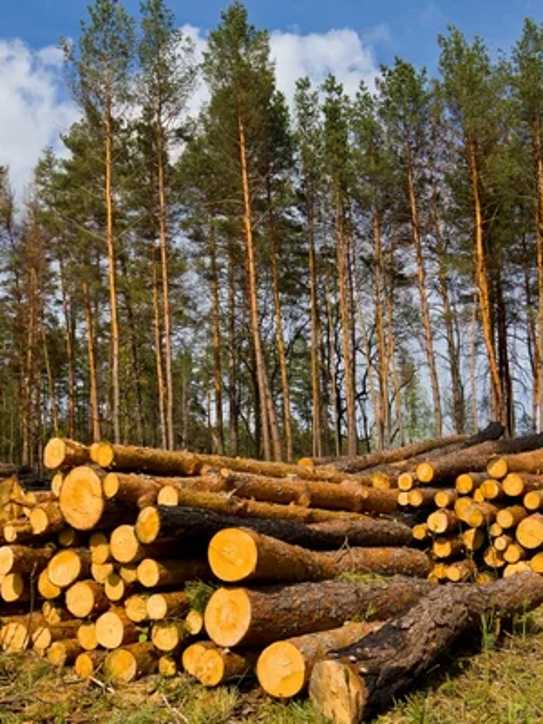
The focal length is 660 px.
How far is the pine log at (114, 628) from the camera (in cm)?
470.7
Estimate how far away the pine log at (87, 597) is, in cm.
495.7
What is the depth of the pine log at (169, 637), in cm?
449.6
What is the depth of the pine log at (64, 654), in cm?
478.9
